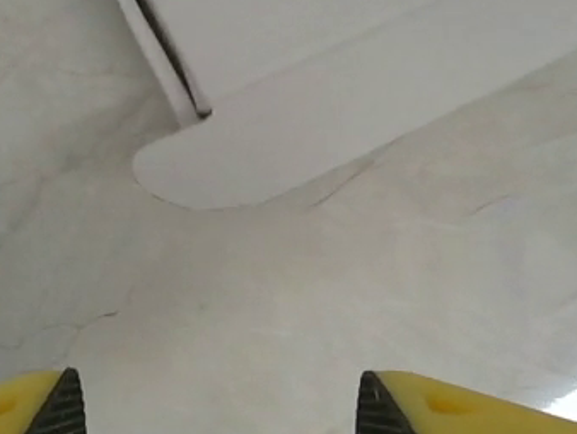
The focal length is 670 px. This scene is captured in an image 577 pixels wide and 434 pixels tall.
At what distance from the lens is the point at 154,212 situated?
206 millimetres

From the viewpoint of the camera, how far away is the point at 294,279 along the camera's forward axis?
0.695 ft

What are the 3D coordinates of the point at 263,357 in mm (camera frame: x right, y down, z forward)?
(-8, 42, 208)

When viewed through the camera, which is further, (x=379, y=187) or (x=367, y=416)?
(x=379, y=187)

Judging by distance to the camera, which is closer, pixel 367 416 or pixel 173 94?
pixel 367 416

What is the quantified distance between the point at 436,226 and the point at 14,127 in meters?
0.14

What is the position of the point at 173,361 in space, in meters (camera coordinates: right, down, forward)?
(-0.035, 0.043, 0.204)

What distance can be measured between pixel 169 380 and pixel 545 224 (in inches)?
5.07

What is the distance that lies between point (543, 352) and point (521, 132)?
0.07m

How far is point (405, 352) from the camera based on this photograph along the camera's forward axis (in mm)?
215

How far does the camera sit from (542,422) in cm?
7.9

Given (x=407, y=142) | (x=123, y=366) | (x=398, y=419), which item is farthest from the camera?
(x=407, y=142)

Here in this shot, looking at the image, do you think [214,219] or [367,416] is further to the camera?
[214,219]

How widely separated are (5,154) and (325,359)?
0.384 ft

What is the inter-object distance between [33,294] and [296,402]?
0.09 m

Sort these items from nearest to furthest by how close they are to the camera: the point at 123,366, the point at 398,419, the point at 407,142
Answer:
1. the point at 398,419
2. the point at 123,366
3. the point at 407,142

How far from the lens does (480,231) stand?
0.22 m

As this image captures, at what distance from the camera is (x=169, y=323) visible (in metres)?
0.20

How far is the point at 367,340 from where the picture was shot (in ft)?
0.70

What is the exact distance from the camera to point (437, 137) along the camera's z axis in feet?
0.73

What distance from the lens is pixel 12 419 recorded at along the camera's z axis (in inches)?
2.96

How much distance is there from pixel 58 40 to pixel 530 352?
0.18 meters

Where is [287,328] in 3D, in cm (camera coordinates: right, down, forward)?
(-0.1, 3.4, 21.0)
